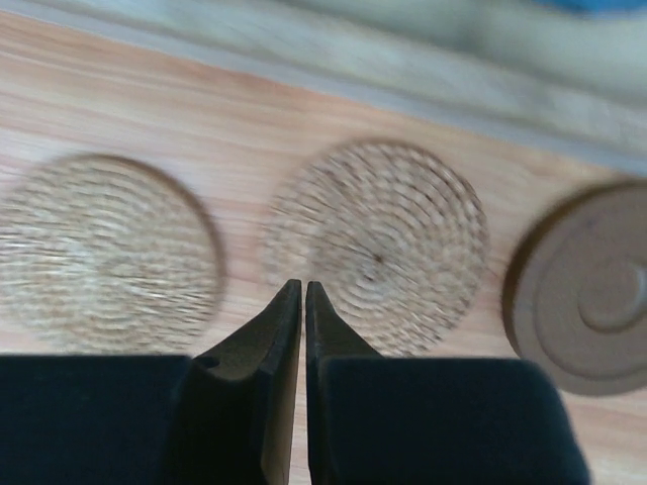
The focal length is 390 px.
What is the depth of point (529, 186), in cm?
18.3
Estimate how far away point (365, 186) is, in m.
0.176
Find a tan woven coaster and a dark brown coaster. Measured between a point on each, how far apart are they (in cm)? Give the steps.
Tan woven coaster: pixel (376, 221), depth ≈ 17.9 cm
Dark brown coaster: pixel (576, 285), depth ≈ 18.9 cm
Difference across the image ≈ 10.3 cm
Depth difference = 18.9 - 17.9 = 1.0 cm
Total distance = √(difference across the image² + depth difference²) = √(10.3² + 1.0²) = 10.3 cm
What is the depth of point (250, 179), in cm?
17.3
